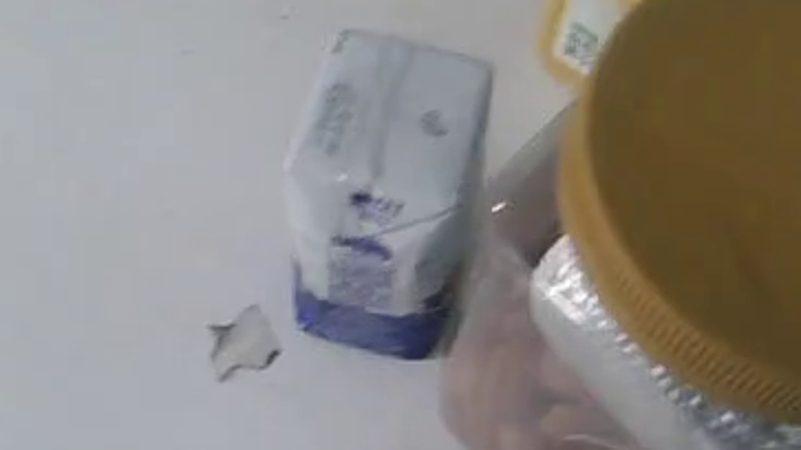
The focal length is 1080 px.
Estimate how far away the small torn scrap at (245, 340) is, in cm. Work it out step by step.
True size ≈ 1.9 cm
Edge pixels: (211, 353), (271, 332)
Size in the image = √((271 − 211)² + (353 − 332)²) = 64 px
Distance from the camera = focal length × true size ÷ size in the image = 1080 × 1.9 ÷ 64 = 32.1 cm
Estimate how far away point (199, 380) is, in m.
0.331
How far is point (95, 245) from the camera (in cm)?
34.7
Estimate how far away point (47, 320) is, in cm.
33.4
